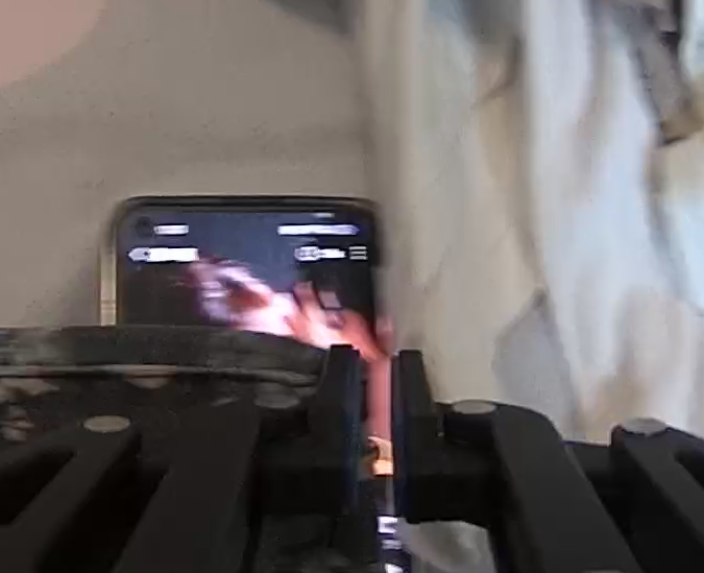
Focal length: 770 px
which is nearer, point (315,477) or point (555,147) That's point (315,477).
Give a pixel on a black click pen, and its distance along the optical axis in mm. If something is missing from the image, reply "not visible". not visible
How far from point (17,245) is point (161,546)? I'd say 148 mm.
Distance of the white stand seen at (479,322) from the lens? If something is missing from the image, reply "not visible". not visible
